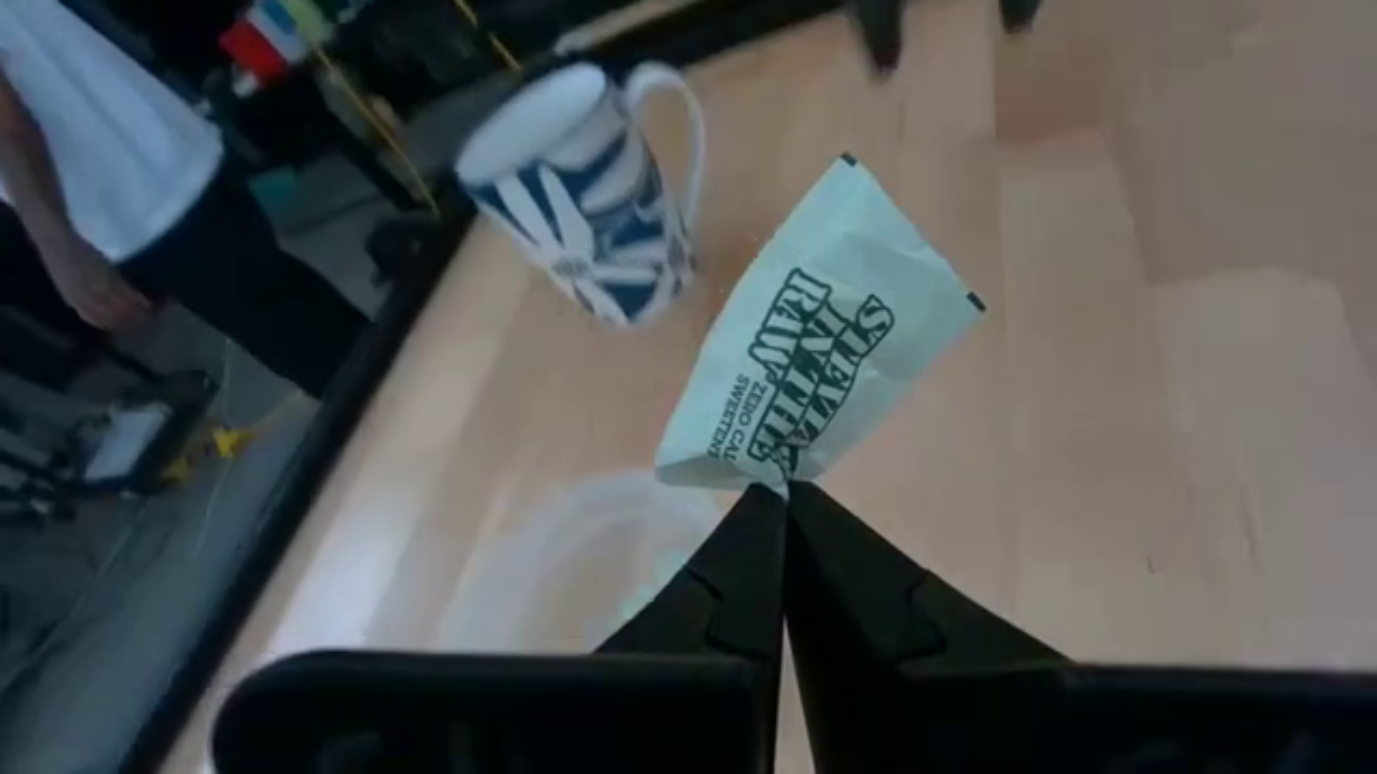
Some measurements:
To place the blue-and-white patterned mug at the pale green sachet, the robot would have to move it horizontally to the right in the image.
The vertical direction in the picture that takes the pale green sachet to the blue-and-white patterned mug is up.
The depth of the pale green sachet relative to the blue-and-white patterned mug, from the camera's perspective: closer.
